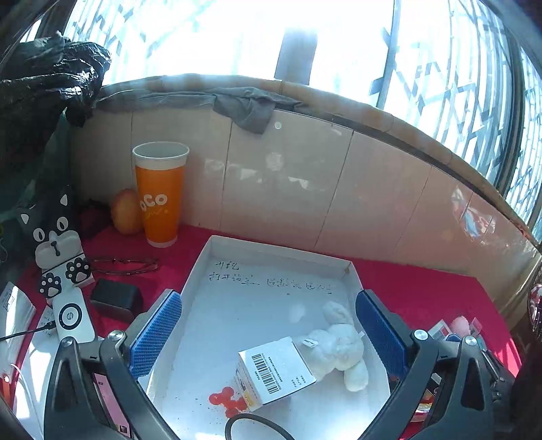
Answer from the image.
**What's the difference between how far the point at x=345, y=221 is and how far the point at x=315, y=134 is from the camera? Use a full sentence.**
Measured from the camera, the point at x=345, y=221 sits behind the point at x=315, y=134 by 3.3 in.

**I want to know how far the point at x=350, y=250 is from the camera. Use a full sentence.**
The distance between the lens and the point at x=350, y=250 is 16.7 in.

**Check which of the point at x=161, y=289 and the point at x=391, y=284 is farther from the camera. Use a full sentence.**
Between the point at x=161, y=289 and the point at x=391, y=284, the object deeper in the scene is the point at x=391, y=284.

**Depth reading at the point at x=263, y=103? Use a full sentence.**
The estimated depth of the point at x=263, y=103 from the camera is 11.0 in.

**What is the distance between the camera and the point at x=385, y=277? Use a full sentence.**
Along the camera's viewing axis, the point at x=385, y=277 is 15.4 in out.

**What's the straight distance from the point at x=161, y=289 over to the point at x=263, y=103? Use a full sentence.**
The segment joining the point at x=161, y=289 and the point at x=263, y=103 has a length of 12.5 in.

